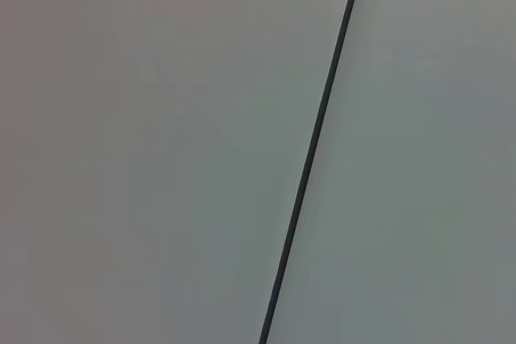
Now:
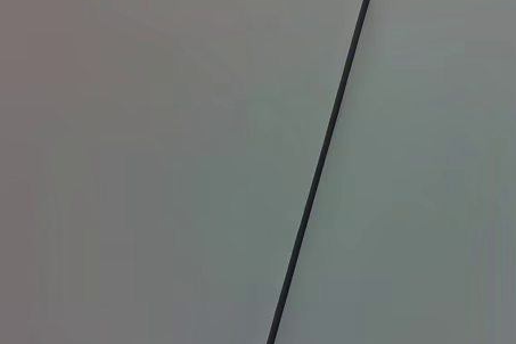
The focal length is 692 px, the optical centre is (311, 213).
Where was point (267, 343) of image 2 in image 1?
[290, 215]
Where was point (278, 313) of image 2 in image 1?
[301, 186]
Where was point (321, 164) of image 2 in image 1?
[342, 32]
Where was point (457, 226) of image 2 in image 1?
[483, 92]
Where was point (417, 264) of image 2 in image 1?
[442, 133]
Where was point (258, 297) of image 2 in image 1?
[280, 170]
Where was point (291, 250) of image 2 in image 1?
[312, 122]
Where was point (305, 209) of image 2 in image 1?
[326, 79]
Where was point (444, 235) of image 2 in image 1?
[470, 102]
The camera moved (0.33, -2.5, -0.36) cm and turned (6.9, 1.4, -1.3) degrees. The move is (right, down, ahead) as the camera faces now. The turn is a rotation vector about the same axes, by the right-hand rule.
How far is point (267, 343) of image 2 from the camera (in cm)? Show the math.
Match in image 1: (290, 215)
Lens distortion: small
Without the rotation = (290, 215) rotated by (-6.9, -1.4, 1.3) degrees = (272, 298)
Shift in y = 298 − 343 = -45 px
Pixels from centre = 298 − 213 = 85 px
Depth = (focal length × move down − pixels from centre × move ahead) ÷ shift = (692 × (-2.5) − 85 × (-0.36)) ÷ (-45) = (-1730 − (-30.6)) ÷ (-45) = -1699.4 ÷ (-45) = 37.8 cm
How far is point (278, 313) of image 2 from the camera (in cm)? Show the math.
Match in image 1: (301, 186)
Lens distortion: small
Without the rotation = (301, 186) rotated by (-6.9, -1.4, 1.3) degrees = (284, 269)
Shift in y = 269 − 313 = -44 px
Pixels from centre = 269 − 213 = 56 px
Depth = (focal length × move down − pixels from centre × move ahead) ÷ shift = (692 × (-2.5) − 56 × (-0.36)) ÷ (-44) = (-1730 − (-20.16)) ÷ (-44) = -1709.84 ÷ (-44) = 38.9 cm
